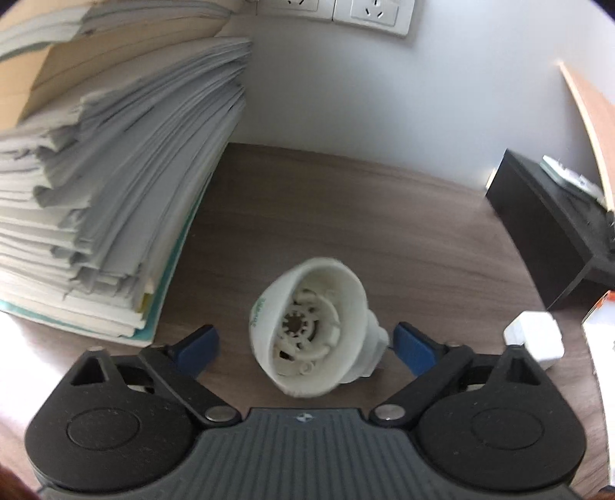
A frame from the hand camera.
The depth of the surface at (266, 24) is 9.2 in.
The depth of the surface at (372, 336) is 4.9 in.
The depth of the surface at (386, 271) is 8.2 in.
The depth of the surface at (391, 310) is 7.2 in.
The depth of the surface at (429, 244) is 9.4 in.
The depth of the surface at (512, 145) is 11.4 in.
